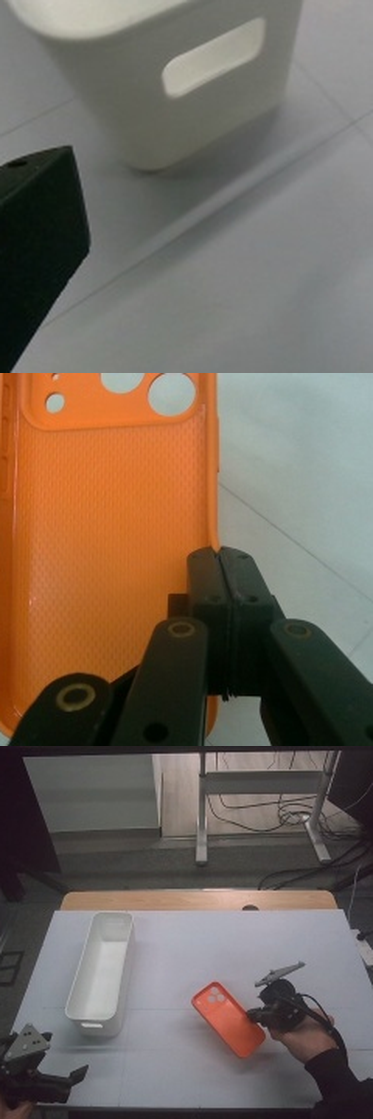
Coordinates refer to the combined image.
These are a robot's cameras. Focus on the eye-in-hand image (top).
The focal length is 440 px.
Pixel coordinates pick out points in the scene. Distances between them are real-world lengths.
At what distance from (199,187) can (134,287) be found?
52mm

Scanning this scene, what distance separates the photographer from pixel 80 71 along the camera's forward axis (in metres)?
0.139

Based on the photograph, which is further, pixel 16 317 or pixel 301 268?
pixel 301 268

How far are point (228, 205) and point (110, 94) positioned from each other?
0.076 metres

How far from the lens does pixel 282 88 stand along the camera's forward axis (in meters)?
0.202

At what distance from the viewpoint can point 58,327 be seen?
0.188m

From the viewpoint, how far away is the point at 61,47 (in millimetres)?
129

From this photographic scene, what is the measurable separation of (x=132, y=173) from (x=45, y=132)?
49mm

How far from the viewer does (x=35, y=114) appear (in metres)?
0.235

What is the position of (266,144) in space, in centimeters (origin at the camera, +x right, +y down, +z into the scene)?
(3.9, -2.0, 20.9)

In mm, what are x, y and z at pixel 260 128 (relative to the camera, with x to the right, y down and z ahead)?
(36, -28, 213)

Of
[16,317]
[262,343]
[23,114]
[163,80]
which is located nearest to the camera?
[16,317]

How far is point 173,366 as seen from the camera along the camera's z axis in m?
0.174

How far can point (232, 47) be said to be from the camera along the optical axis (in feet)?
0.762

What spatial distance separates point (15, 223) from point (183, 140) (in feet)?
0.406

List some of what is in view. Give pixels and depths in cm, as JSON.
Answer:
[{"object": "white bin", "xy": [173, 51], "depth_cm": 14.1}]

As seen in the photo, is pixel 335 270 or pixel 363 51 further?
pixel 363 51

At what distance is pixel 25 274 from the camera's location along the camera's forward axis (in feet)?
0.255
